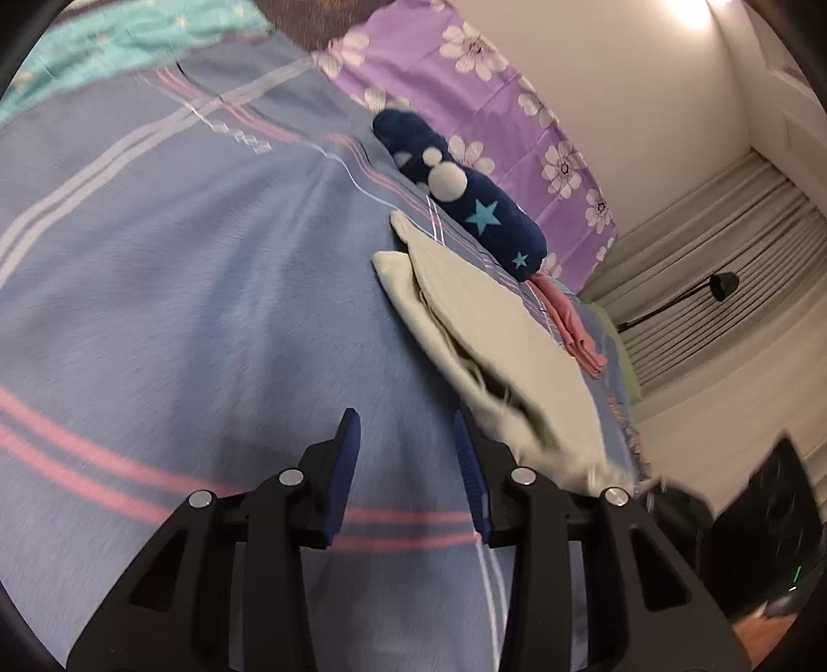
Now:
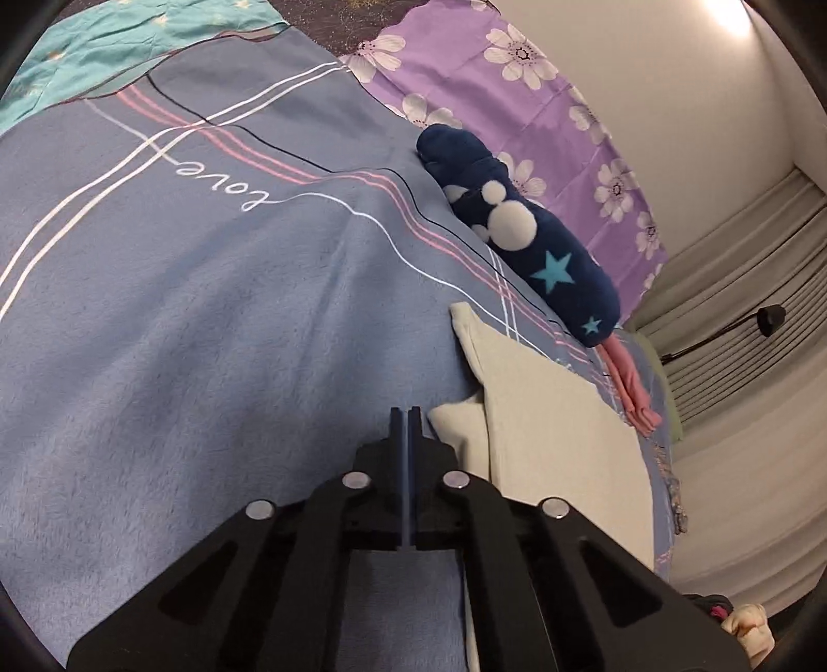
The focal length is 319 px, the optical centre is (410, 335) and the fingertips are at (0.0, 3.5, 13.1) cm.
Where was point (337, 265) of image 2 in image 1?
[317, 177]
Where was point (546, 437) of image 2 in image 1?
[462, 295]
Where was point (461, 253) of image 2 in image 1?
[401, 191]
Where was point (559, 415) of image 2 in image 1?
[477, 293]
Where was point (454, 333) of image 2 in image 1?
[391, 225]
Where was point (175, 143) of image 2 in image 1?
[207, 112]
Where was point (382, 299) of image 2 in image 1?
[343, 199]
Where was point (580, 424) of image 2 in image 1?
[500, 309]
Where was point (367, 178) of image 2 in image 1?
[335, 138]
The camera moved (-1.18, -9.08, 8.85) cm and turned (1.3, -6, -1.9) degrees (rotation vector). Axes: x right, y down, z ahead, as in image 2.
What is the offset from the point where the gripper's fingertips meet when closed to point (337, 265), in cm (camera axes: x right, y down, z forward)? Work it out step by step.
Match in image 1: (317, 177)
Lens distortion: too large to triangulate
Depth ≈ 14.9 cm
Right of the camera ≈ -3.5 cm
Down from the camera ≈ -3.4 cm
From the fingertips = (right, down, depth) − fingertips = (-3.5, -3.4, 14.9) − (0.0, 3.5, 13.1) = (-3.5, -6.9, 1.8) cm
Between the fingers? no
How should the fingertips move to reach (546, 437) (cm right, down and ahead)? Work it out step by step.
Match in image 1: (462, 295)
Lens distortion: too large to triangulate
Depth ≈ 18.0 cm
Right of the camera ≈ 8.6 cm
Down from the camera ≈ 6.3 cm
From the fingertips = (right, down, depth) − fingertips = (8.6, 6.3, 18.0) − (0.0, 3.5, 13.1) = (8.6, 2.8, 4.9) cm
Between the fingers? no
